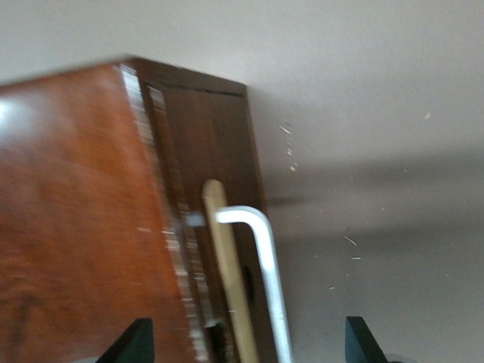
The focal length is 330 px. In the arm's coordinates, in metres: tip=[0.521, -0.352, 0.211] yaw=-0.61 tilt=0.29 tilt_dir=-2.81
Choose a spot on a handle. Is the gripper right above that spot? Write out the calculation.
Handle: pixel (246, 214)
Going straight down, the gripper lands at: (270, 271)
Offset right in the image ≈ -0.015 m
Offset up in the image ≈ 0.039 m
Image right, in the arm's axes = (cos(yaw), sin(yaw)) = (cos(-0.61), sin(-0.61)) = (0.820, -0.573)
Image up, in the arm's axes = (-sin(yaw), cos(yaw)) = (0.573, 0.820)
Move = offset right × image right + offset up × image up = -0.015 × (0.820, -0.573) + 0.039 × (0.573, 0.820) = (0.010, 0.041) m
New position = tip + move = (0.521, -0.352) + (0.010, 0.041) = (0.531, -0.311) m
Length of the move = √(0.010² + 0.041²) = 0.042 m
Lined up (within 0.02 m)? 0.042 ≥ 0.02, so no
